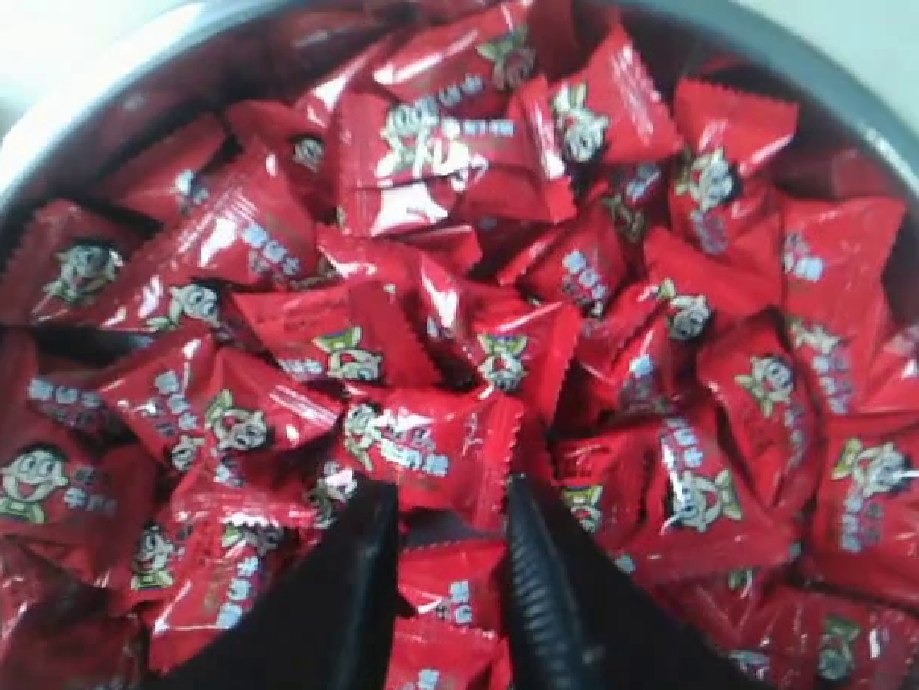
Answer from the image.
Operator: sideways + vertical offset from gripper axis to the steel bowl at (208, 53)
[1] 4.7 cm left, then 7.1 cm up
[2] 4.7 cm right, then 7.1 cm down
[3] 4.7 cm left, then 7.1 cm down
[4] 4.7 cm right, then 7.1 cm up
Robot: [1]
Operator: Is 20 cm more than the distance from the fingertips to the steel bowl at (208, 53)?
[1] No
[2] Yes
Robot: [2]
